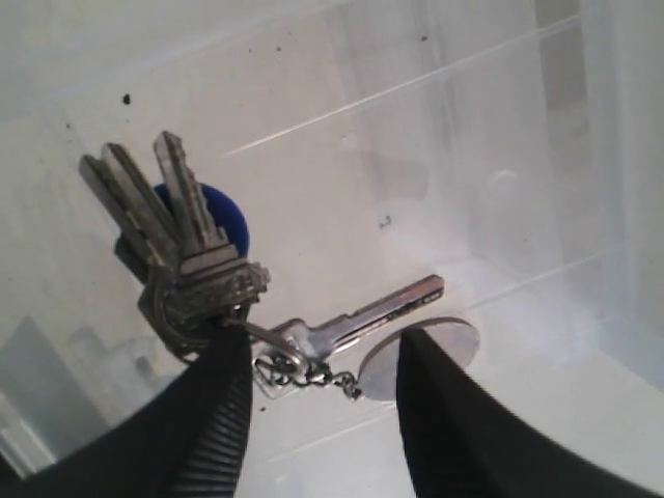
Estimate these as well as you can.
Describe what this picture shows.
Two black gripper fingers reach toward a bunch of metal keys with a short chain, a grey disc and a blue round piece, lying in what looks like a clear plastic container.
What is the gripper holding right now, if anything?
Nothing, it looks open.
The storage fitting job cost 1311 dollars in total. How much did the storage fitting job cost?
It cost 1311 dollars.
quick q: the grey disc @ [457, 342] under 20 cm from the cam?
No.
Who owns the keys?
Can't tell from the photo.
